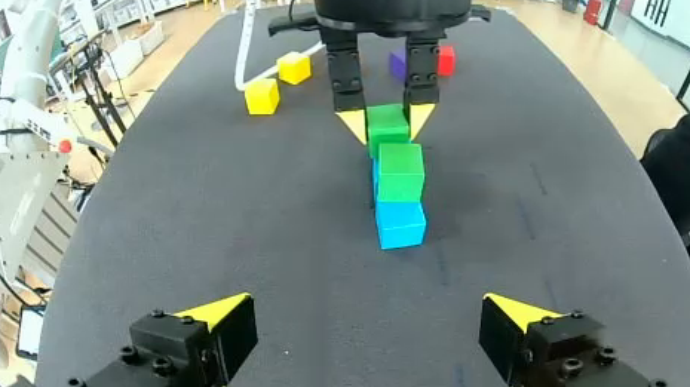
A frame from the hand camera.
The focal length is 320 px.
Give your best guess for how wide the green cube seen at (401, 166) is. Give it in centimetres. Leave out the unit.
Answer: 2.9
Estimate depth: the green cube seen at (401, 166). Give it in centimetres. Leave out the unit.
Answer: 20.4
